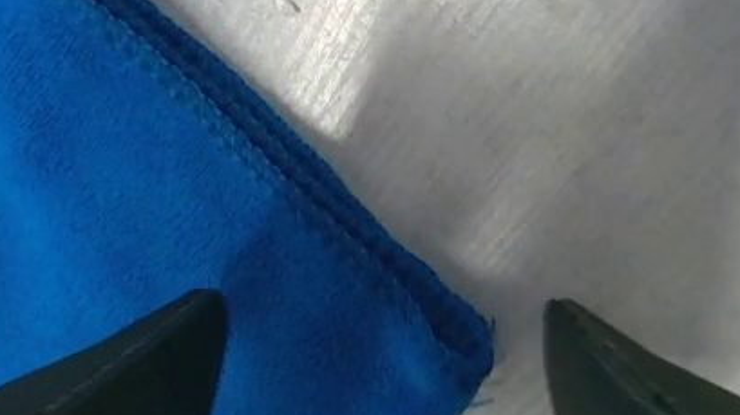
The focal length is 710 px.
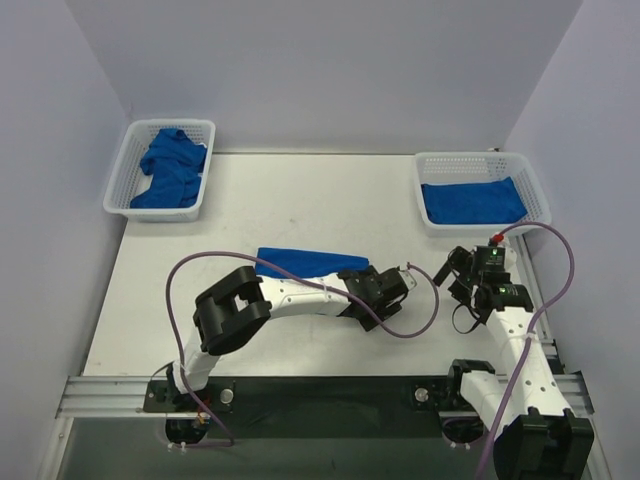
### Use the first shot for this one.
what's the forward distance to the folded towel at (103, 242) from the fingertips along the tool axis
2.2 centimeters.

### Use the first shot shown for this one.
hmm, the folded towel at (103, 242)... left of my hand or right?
Left.

